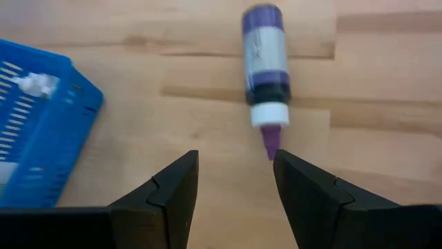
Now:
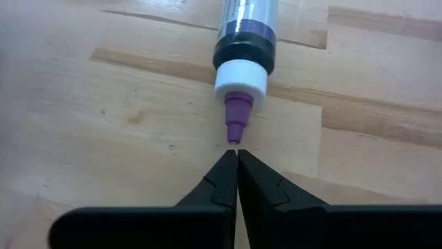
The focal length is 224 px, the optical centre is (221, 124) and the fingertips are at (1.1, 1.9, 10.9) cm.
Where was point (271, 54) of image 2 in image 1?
[288, 92]
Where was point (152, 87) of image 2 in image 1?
[204, 110]
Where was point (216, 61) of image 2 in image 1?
[249, 101]
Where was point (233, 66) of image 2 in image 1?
[263, 107]
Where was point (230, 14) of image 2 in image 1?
[254, 65]
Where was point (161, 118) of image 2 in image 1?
[214, 133]
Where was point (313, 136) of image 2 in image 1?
[323, 134]
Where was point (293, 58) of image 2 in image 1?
[306, 72]
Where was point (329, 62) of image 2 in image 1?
[337, 71]
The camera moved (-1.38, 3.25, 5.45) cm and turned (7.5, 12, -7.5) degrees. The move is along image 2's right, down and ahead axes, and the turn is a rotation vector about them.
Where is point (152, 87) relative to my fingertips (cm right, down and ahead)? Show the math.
Same point in image 1: (204, 110)
Lens distortion: small
Corrected for the turn = (204, 110) rotated by (-7.5, -12, 7.5) degrees = (156, 134)
Parallax in y = 134 - 87 = 47 px
Pixels from centre = 134 - 124 = 10 px
Depth = (focal length × move down - pixels from centre × move ahead) / parallax = (224 × 3.25 - 10 × 5.45) / 47 = (728 - 54.5) / 47 = 673.5 / 47 = 14.3 cm
Right of the camera = (x - centre x) × depth / focal length = (152 - 221) × 14.3 / 224 = -4.4 cm
Down from the camera = (y - centre y) × depth / focal length = (87 - 124) × 14.3 / 224 = -2.4 cm
Offset = (right, down, depth) - fingertips = (-4.4, -2.4, 14.3) - (1.1, 1.9, 10.9) = (-5.5, -4.3, 3.4) cm
Is that point where the fingertips would close? no
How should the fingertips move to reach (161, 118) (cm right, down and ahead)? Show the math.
Same point in image 1: (214, 133)
Lens distortion: small
Corrected for the turn = (214, 133) rotated by (-7.5, -12, 7.5) degrees = (162, 159)
Parallax in y = 159 - 118 = 41 px
Pixels from centre = 159 - 124 = 35 px
Depth = (focal length × move down - pixels from centre × move ahead) / parallax = (224 × 3.25 - 35 × 5.45) / 41 = (728 - 190.75) / 41 = 537.25 / 41 = 13.1 cm
Right of the camera = (x - centre x) × depth / focal length = (161 - 221) × 13.1 / 224 = -3.5 cm
Down from the camera = (y - centre y) × depth / focal length = (118 - 124) × 13.1 / 224 = -0.4 cm
Offset = (right, down, depth) - fingertips = (-3.5, -0.4, 13.1) - (1.1, 1.9, 10.9) = (-4.6, -2.3, 2.2) cm
Is that point where the fingertips would close? no
